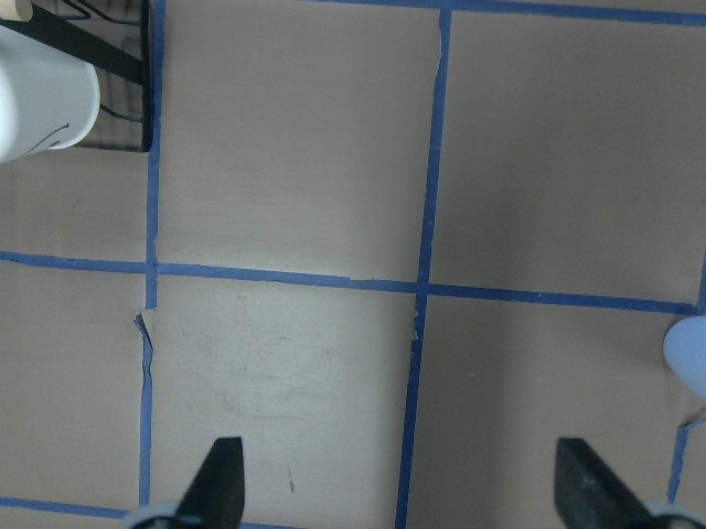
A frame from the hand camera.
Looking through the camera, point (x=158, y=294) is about 0.458 m away.
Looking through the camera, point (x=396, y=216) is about 0.442 m away.
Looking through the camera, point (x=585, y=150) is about 0.430 m away.
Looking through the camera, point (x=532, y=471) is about 0.462 m away.
